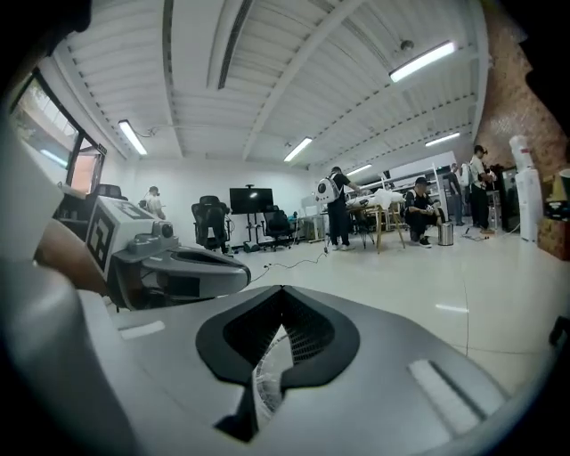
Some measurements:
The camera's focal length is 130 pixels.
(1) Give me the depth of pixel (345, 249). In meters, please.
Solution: 2.276 meters
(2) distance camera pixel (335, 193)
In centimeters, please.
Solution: 212.2 centimeters
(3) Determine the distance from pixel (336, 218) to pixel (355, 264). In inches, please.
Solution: 40.0 inches
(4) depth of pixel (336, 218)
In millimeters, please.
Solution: 2273 millimeters
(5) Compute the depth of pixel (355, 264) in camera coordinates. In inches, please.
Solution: 56.5 inches
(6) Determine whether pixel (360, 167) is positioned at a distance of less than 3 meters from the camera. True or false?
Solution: false
